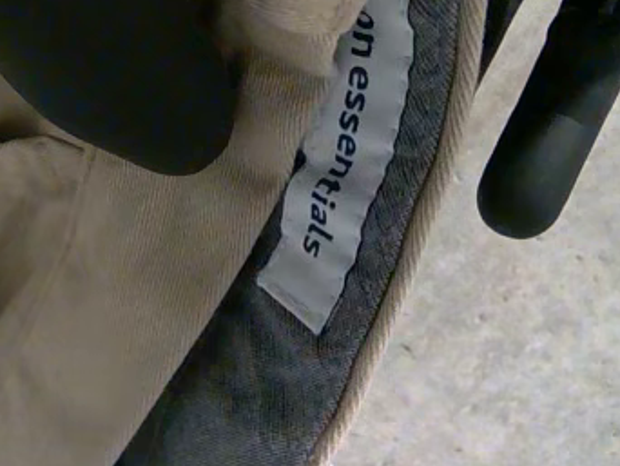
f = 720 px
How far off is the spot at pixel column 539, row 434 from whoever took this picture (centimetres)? The depth is 65 cm.
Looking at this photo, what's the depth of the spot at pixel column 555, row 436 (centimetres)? 65 cm.
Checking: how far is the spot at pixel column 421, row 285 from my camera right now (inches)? Roughly 27 in from the viewpoint.
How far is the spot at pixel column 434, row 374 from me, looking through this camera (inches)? Depth: 27 in.
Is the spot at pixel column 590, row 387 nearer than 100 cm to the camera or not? Yep.
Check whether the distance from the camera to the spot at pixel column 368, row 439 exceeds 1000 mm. Nope.
